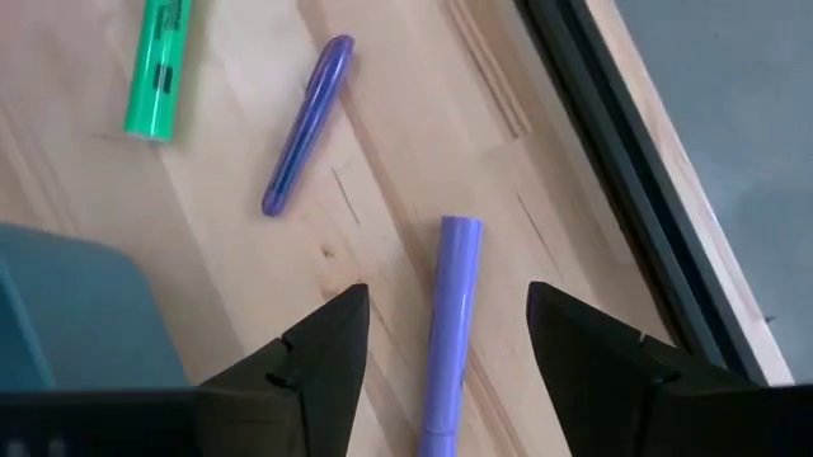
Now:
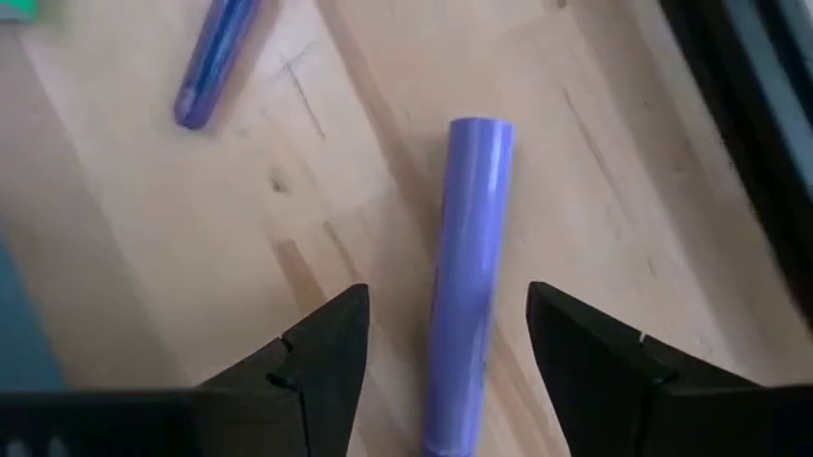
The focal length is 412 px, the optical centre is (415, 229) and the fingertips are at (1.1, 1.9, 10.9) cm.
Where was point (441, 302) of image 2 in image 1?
[436, 332]
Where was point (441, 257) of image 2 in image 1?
[435, 304]
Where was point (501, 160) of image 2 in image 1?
[474, 245]
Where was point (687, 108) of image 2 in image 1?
[598, 208]
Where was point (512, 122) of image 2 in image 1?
[482, 219]
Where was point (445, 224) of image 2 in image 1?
[438, 283]
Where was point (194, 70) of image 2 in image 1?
[277, 180]
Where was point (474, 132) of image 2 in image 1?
[457, 226]
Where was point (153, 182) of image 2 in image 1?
[244, 250]
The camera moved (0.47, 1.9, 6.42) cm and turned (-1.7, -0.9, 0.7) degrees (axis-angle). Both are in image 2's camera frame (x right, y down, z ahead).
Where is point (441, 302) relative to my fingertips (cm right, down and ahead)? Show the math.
In image 1: (436, 332)
Lens distortion: small
Without the rotation = (436, 332) rotated by (1.7, 0.9, -0.7) degrees = (444, 319)
Shift in y = 319 - 302 = 17 px
Pixels from centre = 319 - 229 = 90 px
Depth = (focal length * move down - pixels from centre * move ahead) / shift = (412 * 1.9 - 90 * 6.42) / 17 = (782.8 - 577.8) / 17 = 205 / 17 = 12.1 cm
Right of the camera = (x - centre x) * depth / focal length = (441 - 415) * 12.1 / 412 = 0.8 cm
Down from the camera = (y - centre y) * depth / focal length = (302 - 229) * 12.1 / 412 = 2.1 cm
Offset = (right, down, depth) - fingertips = (0.8, 2.1, 12.1) - (1.1, 1.9, 10.9) = (-0.3, 0.2, 1.2) cm
Between the fingers? maybe
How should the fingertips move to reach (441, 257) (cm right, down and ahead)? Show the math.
In image 1: (435, 304)
Lens distortion: small
Without the rotation = (435, 304) rotated by (1.7, 0.9, -0.7) degrees = (442, 291)
Shift in y = 291 - 257 = 34 px
Pixels from centre = 291 - 229 = 62 px
Depth = (focal length * move down - pixels from centre * move ahead) / shift = (412 * 1.9 - 62 * 6.42) / 34 = (782.8 - 398.04) / 34 = 384.76 / 34 = 11.3 cm
Right of the camera = (x - centre x) * depth / focal length = (441 - 415) * 11.3 / 412 = 0.7 cm
Down from the camera = (y - centre y) * depth / focal length = (257 - 229) * 11.3 / 412 = 0.8 cm
Offset = (right, down, depth) - fingertips = (0.7, 0.8, 11.3) - (1.1, 1.9, 10.9) = (-0.4, -1.1, 0.4) cm
Between the fingers? maybe
